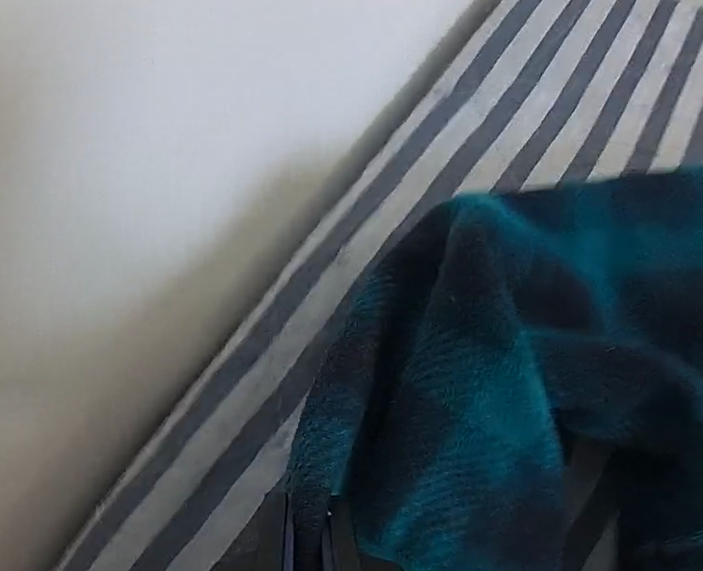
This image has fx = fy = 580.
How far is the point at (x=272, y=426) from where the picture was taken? The distance from the camera to the point at (x=272, y=426) is 0.216 metres.
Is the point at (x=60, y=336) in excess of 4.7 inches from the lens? Yep.
